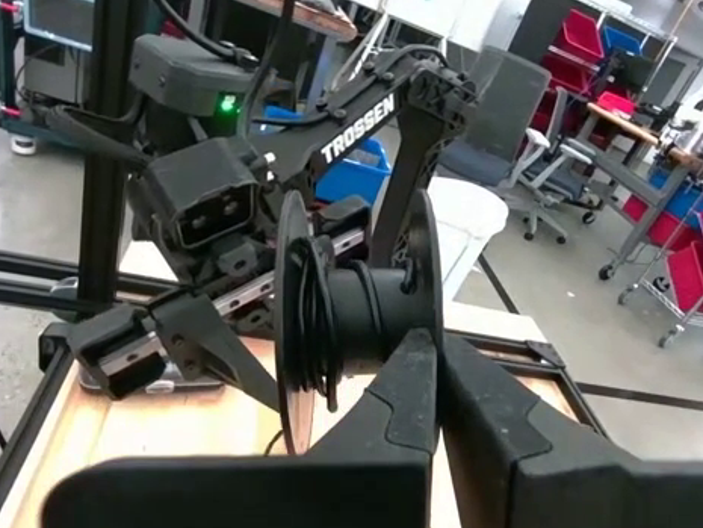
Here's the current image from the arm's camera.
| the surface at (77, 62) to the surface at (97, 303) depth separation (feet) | 5.2 |
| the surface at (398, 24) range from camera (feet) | 15.7 |
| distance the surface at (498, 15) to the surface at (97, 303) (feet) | 16.3 |
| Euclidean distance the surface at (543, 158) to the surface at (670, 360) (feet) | 5.5 |
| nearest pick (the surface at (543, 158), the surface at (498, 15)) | surface at (543, 158) |
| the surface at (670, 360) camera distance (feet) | 8.9 |
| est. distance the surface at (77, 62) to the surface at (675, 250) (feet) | 11.6 |
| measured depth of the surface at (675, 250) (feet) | 10.1 |
